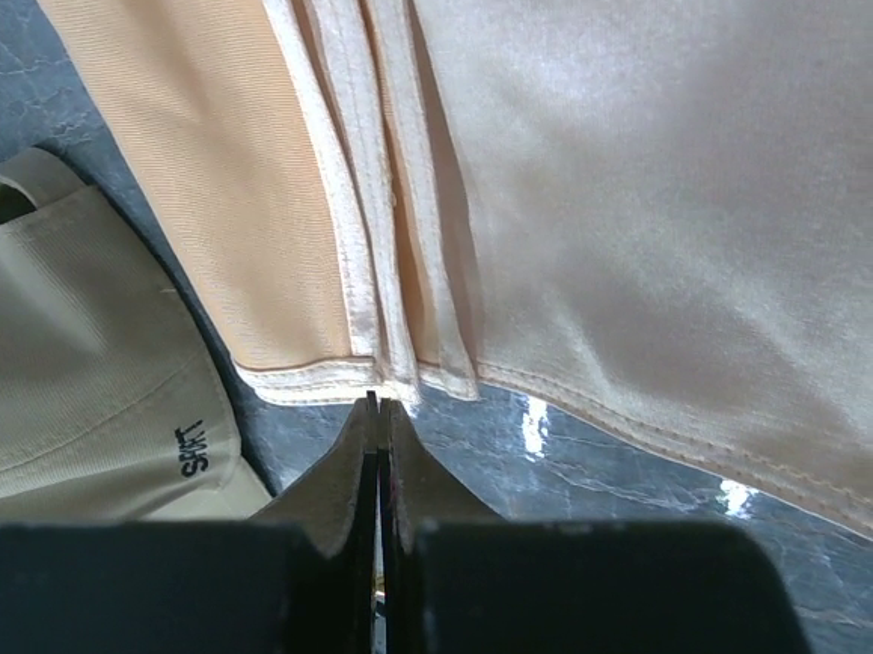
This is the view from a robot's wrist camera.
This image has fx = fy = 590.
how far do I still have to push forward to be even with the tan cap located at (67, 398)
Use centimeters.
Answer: About 2.3 centimeters.
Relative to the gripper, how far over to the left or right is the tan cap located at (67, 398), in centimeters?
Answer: Left 9.9 centimeters.
